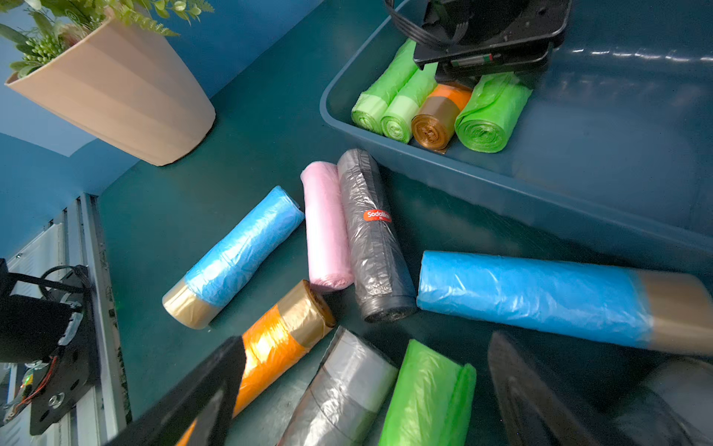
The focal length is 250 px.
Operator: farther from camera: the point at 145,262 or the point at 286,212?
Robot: point at 145,262
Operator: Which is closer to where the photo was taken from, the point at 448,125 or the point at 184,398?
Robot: point at 184,398
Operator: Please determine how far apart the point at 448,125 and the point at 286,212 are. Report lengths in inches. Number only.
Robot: 7.3
